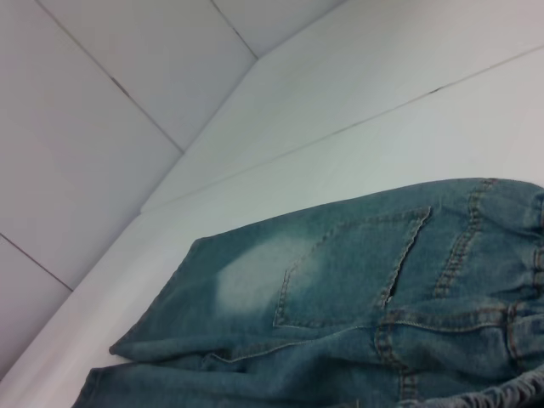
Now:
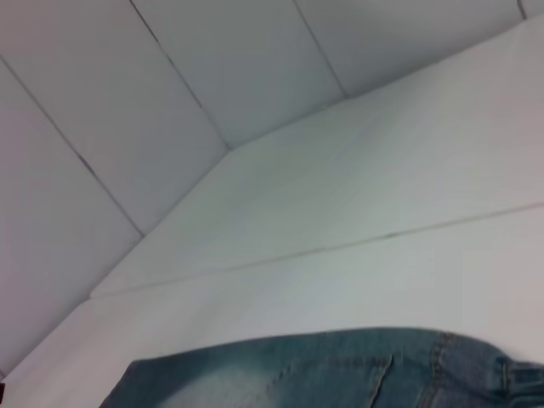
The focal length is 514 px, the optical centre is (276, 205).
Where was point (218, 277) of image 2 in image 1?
[262, 169]
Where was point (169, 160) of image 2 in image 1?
[198, 74]
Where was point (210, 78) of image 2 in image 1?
out of view
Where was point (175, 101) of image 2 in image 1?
[196, 12]
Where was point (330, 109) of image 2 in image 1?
out of view
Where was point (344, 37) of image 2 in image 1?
out of view
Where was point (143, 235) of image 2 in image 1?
[182, 151]
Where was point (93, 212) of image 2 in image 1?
[132, 132]
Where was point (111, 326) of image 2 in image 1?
[166, 231]
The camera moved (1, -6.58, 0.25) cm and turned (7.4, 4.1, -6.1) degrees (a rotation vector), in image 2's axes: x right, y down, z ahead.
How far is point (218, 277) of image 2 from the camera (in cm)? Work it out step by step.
Match in image 1: (262, 169)
Lens distortion: small
Without the rotation = (262, 169) rotated by (-7.4, -4.1, 6.1) degrees = (225, 232)
Parallax in y = 232 - 277 = -45 px
Pixels from centre = 232 - 205 = 27 px
Depth = (focal length · move down - pixels from centre · move ahead) / parallax = (514 · (-6.58) - 27 · 0.25) / (-45) = (-3382.12 - 6.75) / (-45) = -3388.87 / (-45) = 75.3 cm
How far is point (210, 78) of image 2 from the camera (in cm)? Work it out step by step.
Match in image 1: out of view, so can't triangulate
Depth by eye ≈ 128.1 cm
